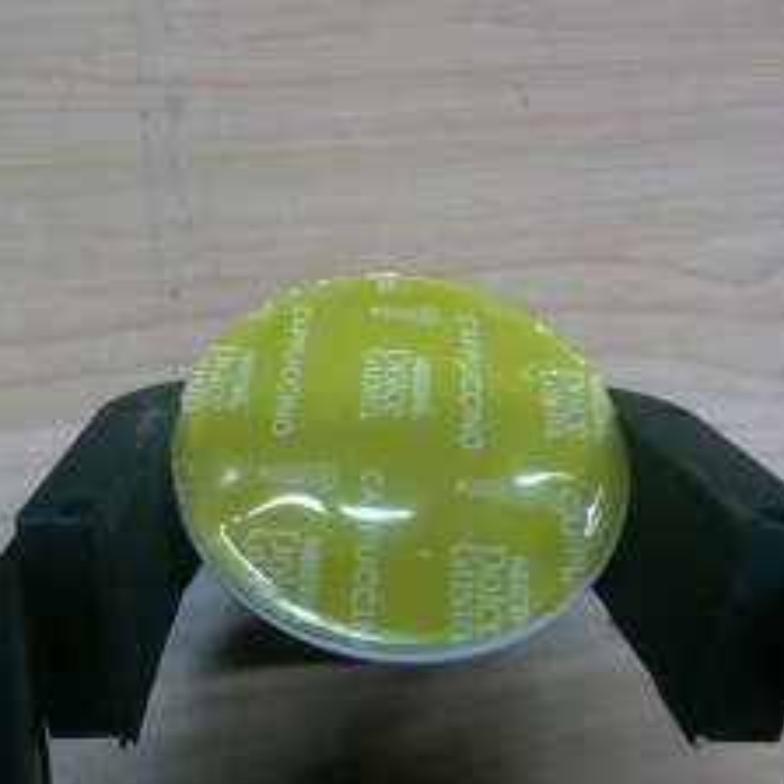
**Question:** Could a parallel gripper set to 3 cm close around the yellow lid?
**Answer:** no

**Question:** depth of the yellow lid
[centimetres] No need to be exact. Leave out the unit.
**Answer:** 9

